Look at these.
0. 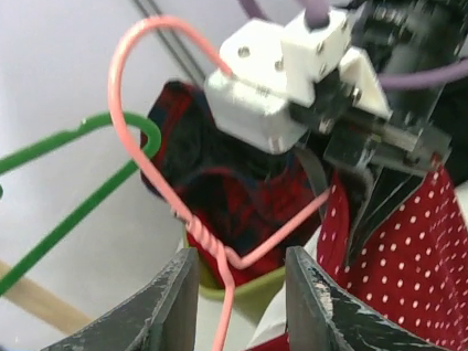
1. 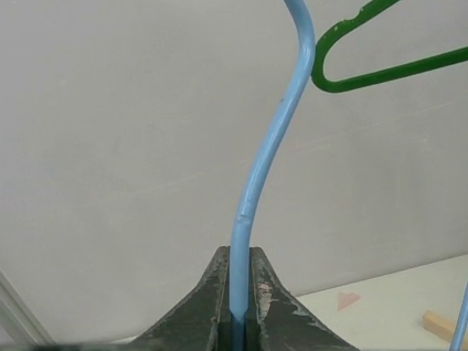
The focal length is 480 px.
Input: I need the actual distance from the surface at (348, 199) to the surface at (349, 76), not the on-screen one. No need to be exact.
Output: 6 inches
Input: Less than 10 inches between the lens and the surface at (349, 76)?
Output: No
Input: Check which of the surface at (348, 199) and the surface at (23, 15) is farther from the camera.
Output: The surface at (348, 199)
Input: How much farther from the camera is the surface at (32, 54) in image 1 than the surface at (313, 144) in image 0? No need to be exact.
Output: 11 inches
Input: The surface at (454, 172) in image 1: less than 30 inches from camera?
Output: Yes
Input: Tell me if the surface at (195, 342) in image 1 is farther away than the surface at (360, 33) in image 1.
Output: No
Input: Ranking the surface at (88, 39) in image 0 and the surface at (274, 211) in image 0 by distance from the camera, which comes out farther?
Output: The surface at (88, 39) in image 0
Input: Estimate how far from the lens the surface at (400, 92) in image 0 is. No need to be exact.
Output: 9 inches
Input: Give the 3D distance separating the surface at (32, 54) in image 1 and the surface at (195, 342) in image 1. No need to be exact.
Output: 20 inches
